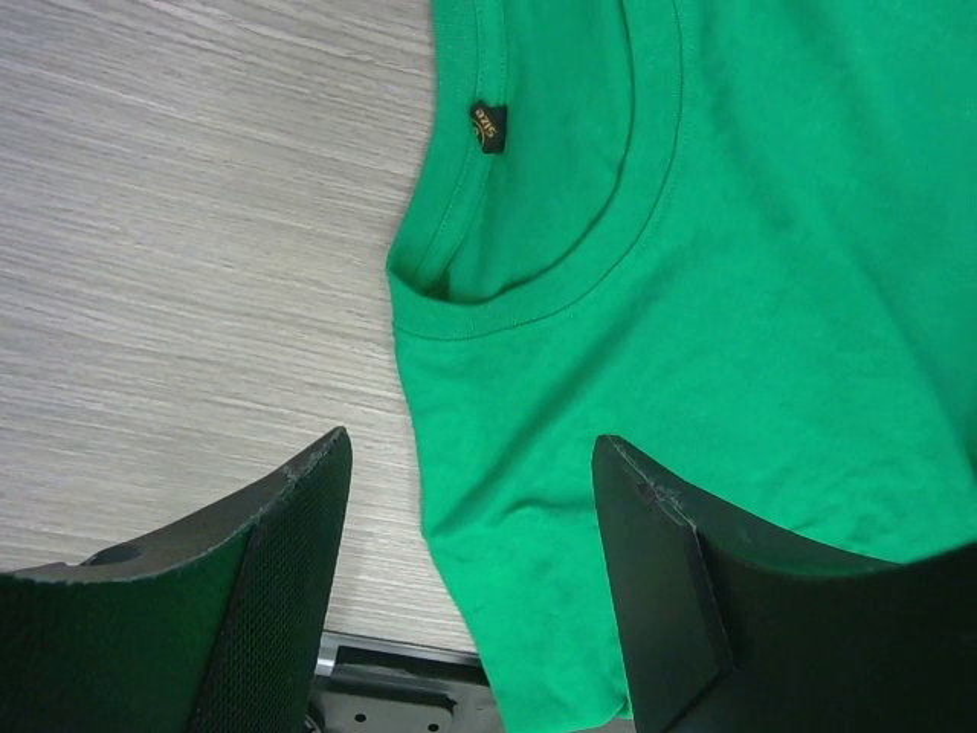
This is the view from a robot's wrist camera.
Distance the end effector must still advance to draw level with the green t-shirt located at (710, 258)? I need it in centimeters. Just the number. 11.5
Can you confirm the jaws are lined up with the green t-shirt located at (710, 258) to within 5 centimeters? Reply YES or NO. NO.
